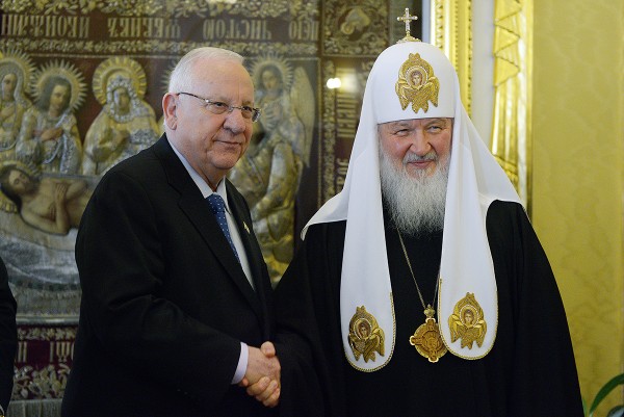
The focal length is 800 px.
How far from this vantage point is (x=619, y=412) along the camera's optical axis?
12.7 feet

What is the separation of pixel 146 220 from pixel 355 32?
2169 mm

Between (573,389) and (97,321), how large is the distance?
71.0 inches

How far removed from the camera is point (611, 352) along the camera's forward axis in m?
4.53

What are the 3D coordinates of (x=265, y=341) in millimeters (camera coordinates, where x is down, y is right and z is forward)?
(488, -170, 2938)

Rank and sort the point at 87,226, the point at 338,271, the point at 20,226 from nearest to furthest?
the point at 87,226
the point at 338,271
the point at 20,226

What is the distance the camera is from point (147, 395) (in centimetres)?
271

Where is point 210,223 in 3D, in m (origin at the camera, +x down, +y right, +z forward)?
(0.05, -0.37, 2.92)

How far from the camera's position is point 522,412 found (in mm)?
3057

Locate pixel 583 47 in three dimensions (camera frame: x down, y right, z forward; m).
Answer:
(-0.92, 1.56, 4.59)

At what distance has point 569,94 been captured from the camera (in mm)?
4582

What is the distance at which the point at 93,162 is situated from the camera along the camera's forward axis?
4254 millimetres

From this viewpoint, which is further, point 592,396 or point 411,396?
point 592,396

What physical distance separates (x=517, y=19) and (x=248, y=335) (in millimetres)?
2520

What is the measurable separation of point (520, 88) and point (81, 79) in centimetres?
236

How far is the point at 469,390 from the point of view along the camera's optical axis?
310 cm

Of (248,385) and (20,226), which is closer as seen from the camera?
(248,385)

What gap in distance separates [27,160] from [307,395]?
215 cm

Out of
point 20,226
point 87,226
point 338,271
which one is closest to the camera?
point 87,226

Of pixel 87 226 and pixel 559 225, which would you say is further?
pixel 559 225

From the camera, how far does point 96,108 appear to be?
4277mm

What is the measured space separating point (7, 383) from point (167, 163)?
0.94 m

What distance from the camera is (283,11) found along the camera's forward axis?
442 cm
